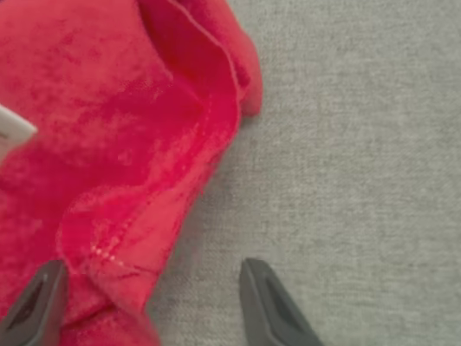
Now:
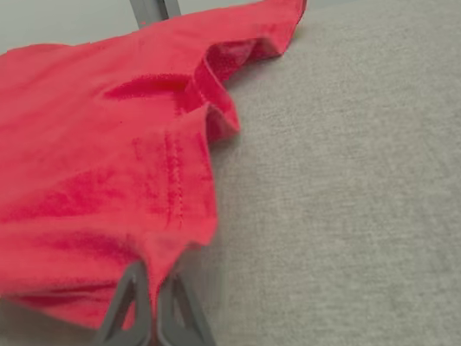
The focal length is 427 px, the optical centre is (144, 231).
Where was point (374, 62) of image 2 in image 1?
out of view
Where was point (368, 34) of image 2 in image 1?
out of view
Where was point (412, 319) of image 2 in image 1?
out of view
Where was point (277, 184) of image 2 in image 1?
[396, 92]
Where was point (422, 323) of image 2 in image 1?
out of view
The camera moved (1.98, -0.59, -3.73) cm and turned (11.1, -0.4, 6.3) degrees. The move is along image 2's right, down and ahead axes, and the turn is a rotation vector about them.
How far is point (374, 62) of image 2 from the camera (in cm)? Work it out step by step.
Match in image 1: out of view, so can't triangulate
Depth by eye ≈ 21.7 cm
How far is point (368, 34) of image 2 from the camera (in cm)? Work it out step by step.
Match in image 1: out of view, so can't triangulate
Depth by eye ≈ 24.4 cm
